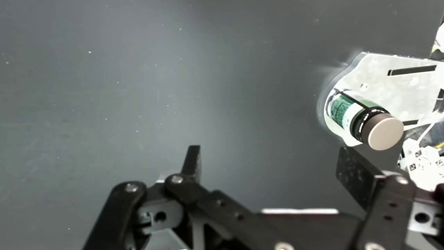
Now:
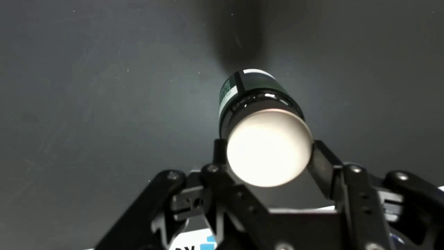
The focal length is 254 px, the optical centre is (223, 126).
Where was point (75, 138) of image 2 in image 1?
[6, 199]
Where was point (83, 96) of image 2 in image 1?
[17, 171]
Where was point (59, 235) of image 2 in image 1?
out of view
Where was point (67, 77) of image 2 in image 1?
[5, 159]
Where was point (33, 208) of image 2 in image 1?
out of view
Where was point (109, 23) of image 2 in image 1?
[44, 129]
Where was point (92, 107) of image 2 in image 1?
[24, 179]
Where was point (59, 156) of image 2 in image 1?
out of view
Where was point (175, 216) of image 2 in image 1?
on the gripper
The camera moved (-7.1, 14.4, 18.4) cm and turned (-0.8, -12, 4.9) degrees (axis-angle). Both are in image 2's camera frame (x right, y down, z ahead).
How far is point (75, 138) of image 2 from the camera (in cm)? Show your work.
Match in image 1: (6, 199)
Lens distortion: small
With the camera's turn undone = (6, 199) rotated by (0.8, 12, -4.9) degrees = (91, 199)
Disparity in y = 199 - 138 = 61 px
Pixels from centre = 199 - 126 = 73 px
Depth = (focal length * move down - pixels from centre * move ahead) / disparity = (254 * 14.4 - 73 * 18.4) / 61 = (3657.6 - 1343.2) / 61 = 2314.4 / 61 = 37.9 cm
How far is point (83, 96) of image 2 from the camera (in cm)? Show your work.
Match in image 1: (17, 171)
Lens distortion: small
With the camera's turn undone = (17, 171) rotated by (0.8, 12, -4.9) degrees = (97, 175)
Disparity in y = 175 - 96 = 79 px
Pixels from centre = 175 - 126 = 49 px
Depth = (focal length * move down - pixels from centre * move ahead) / disparity = (254 * 14.4 - 49 * 18.4) / 79 = (3657.6 - 901.6) / 79 = 2756 / 79 = 34.9 cm
